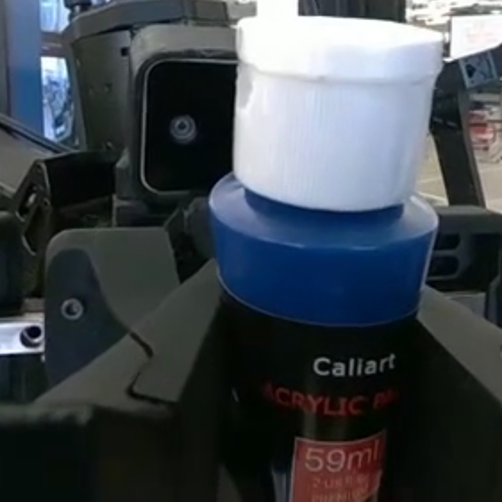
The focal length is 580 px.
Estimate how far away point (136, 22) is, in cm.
21.0
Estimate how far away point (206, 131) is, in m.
0.173
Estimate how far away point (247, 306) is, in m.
0.078
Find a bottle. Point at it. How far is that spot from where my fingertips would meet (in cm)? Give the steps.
Where the fingertips would meet: at (301, 286), depth: about 11.0 cm
Bottle: at (324, 224), depth: about 7.4 cm
Ahead = object depth - fingertip depth = 7.4 - 11.0 = -3.6 cm
Right of the fingertips: about 0.0 cm
Down from the fingertips: about -1.4 cm
Distance = sqrt(ahead^2 + right^2 + down^2) = sqrt((-3.6)^2 + 0.0^2 + (-1.4)^2) = 3.9 cm
